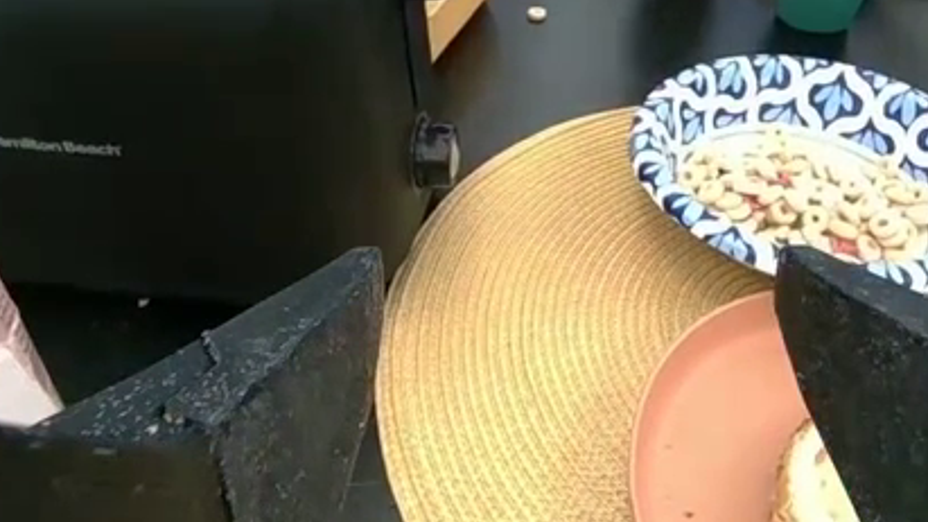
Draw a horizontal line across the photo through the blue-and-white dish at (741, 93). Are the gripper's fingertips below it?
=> Yes.
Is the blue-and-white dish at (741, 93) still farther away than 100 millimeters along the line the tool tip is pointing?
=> Yes.
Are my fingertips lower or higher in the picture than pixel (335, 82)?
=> Lower.
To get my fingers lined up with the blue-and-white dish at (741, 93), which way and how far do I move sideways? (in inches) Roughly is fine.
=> 5 inches right.
